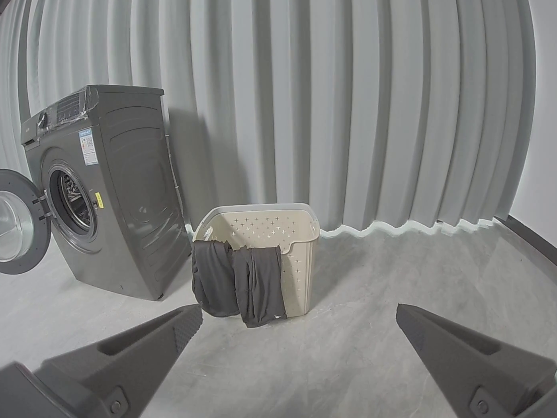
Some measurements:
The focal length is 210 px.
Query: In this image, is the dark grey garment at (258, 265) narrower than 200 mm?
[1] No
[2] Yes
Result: [2] Yes
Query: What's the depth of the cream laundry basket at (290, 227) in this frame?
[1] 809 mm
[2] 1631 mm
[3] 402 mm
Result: [1] 809 mm
